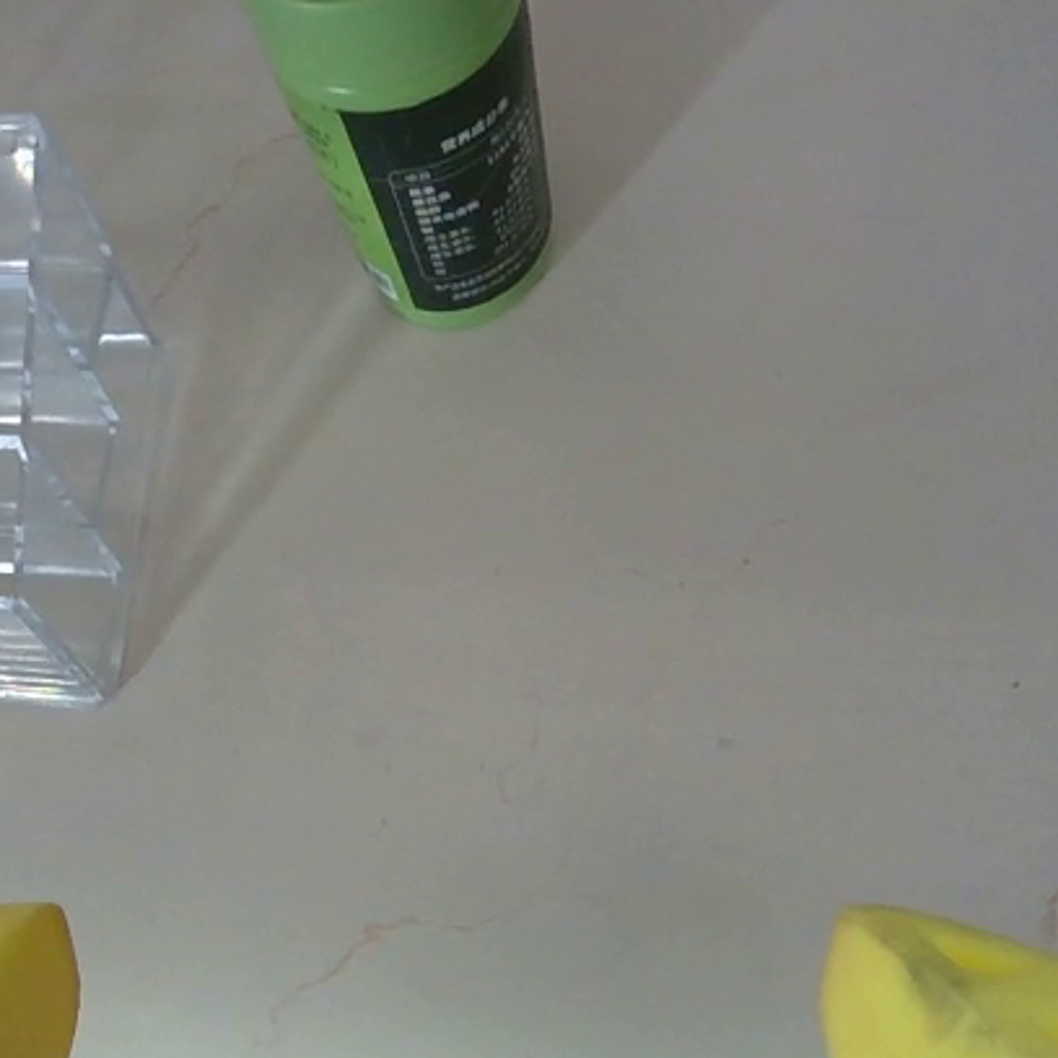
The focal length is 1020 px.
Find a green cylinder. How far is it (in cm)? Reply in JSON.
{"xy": [403, 68], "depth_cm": 17.2}
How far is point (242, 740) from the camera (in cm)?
24.1
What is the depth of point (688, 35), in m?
0.27
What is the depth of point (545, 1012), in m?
0.21
